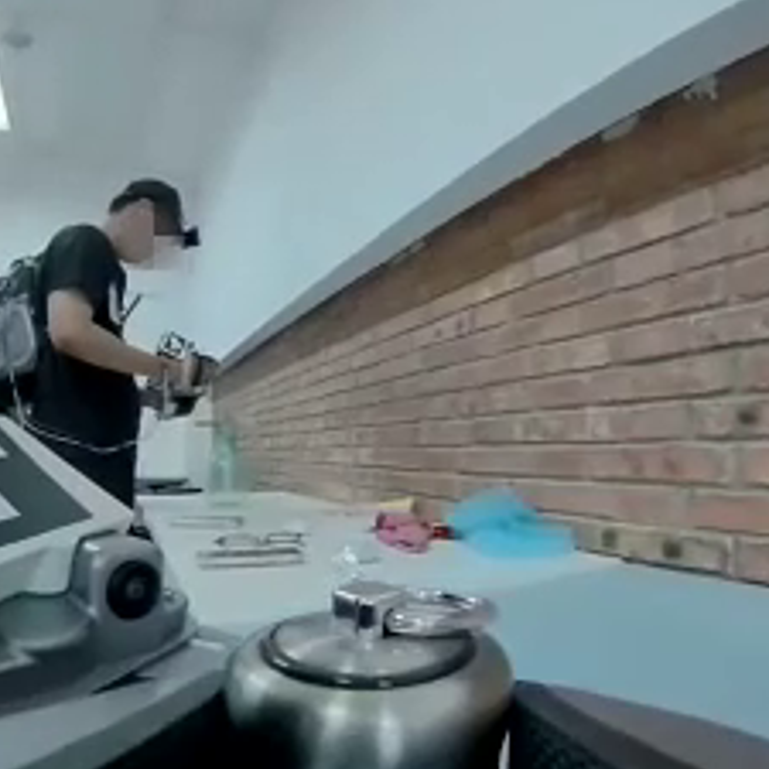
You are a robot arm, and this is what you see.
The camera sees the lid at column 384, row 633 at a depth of 0.09m.
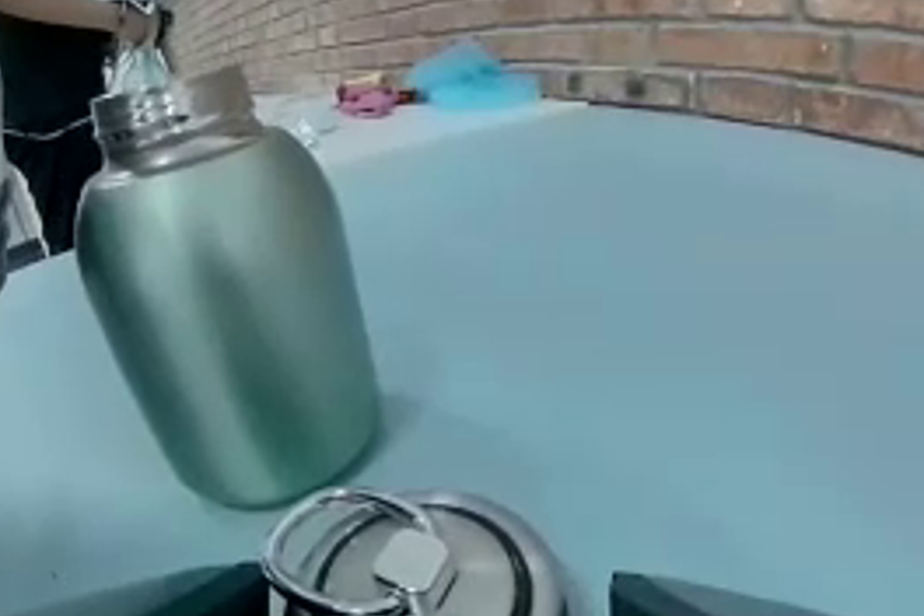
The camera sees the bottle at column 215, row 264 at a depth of 0.12m.
